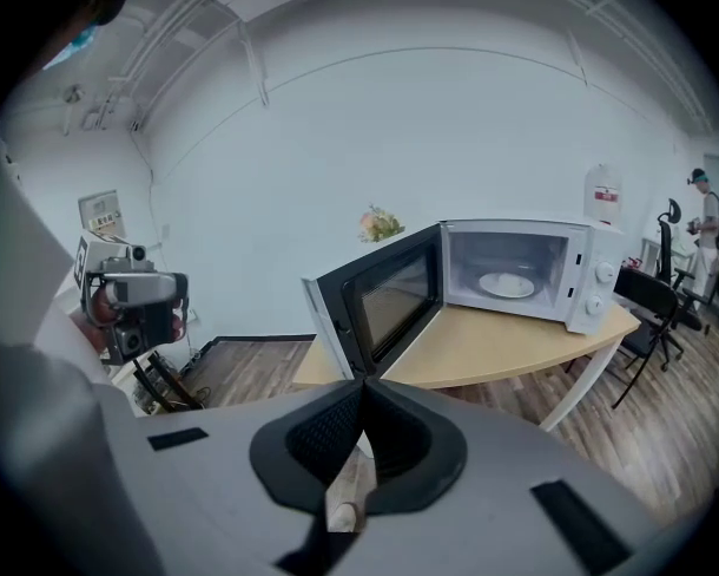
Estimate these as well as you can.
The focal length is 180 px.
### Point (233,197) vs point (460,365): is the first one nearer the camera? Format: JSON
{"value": false}

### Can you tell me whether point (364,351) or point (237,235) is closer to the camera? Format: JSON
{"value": "point (364,351)"}

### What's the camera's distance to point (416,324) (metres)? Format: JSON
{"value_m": 0.386}

